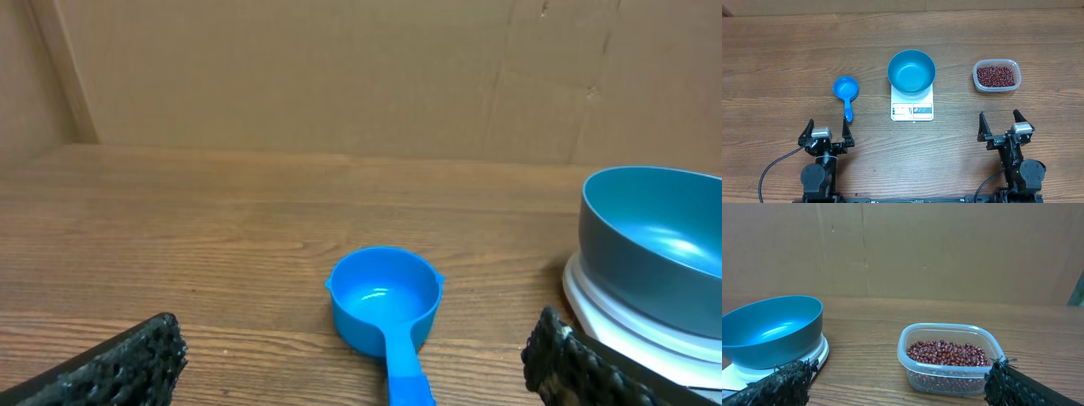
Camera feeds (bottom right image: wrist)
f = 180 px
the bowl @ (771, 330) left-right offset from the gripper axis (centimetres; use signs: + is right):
-27.0
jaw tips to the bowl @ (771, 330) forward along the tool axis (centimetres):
24.3
